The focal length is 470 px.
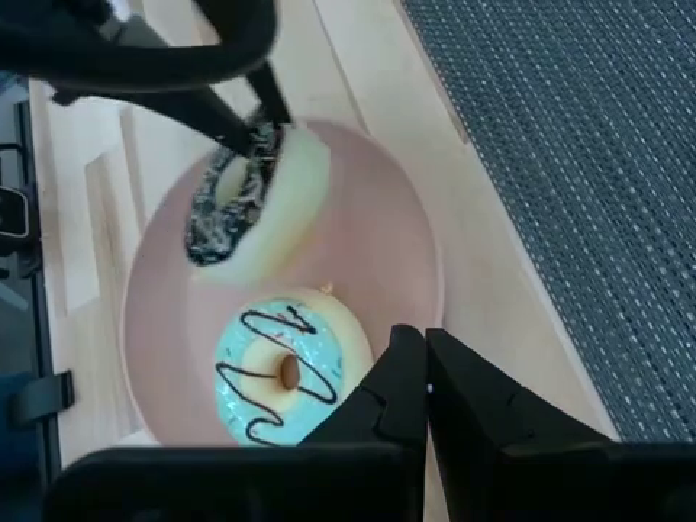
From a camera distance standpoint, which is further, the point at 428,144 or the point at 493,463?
the point at 428,144

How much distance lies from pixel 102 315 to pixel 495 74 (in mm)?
291

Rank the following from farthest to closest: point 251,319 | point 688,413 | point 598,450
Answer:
point 251,319 → point 688,413 → point 598,450

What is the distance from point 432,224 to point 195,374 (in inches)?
6.28

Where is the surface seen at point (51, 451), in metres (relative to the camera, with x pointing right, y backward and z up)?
(-0.195, -0.321, -0.125)

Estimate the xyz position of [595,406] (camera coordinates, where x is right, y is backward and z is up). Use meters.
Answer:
(0.102, -0.188, -0.060)

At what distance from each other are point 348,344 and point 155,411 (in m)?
0.124

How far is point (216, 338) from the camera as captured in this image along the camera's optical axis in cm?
27.6

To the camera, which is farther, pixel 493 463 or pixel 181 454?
pixel 493 463

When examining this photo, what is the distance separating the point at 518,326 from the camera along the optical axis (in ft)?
0.687

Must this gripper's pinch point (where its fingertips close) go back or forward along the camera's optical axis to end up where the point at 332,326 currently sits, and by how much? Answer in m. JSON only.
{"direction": "forward", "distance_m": 0.106}

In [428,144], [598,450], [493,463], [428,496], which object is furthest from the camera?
[428,144]

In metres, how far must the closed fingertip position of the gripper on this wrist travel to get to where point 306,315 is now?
0.116

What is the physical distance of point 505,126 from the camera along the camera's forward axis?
233mm

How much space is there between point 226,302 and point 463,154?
156 millimetres

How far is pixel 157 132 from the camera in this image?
35.0cm

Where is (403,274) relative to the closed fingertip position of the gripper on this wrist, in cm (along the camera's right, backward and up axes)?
(1.0, -12.2, 1.3)

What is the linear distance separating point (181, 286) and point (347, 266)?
4.31 inches

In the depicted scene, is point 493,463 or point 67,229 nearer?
point 493,463

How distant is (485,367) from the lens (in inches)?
3.26

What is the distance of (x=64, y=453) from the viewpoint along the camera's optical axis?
0.316 m

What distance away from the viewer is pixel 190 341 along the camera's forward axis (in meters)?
0.282

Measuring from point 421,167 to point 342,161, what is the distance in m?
0.042

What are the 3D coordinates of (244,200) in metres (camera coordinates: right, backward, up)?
(-0.039, -0.183, 0.023)

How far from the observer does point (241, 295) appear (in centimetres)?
27.6

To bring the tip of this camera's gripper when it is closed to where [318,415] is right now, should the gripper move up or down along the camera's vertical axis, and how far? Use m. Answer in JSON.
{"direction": "down", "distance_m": 0.047}

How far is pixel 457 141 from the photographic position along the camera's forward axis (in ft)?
0.798
